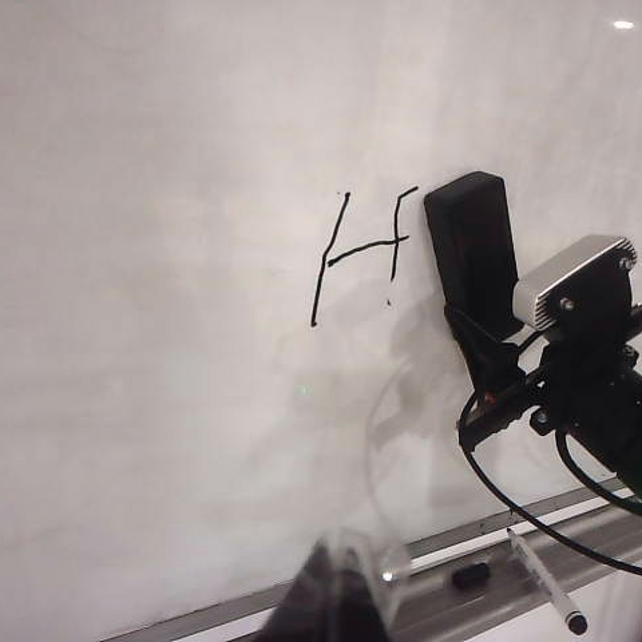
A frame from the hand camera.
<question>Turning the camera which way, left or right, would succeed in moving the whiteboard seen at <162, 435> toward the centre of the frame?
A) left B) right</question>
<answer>A) left</answer>
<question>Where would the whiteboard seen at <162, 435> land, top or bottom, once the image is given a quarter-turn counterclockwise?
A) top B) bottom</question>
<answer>B) bottom</answer>
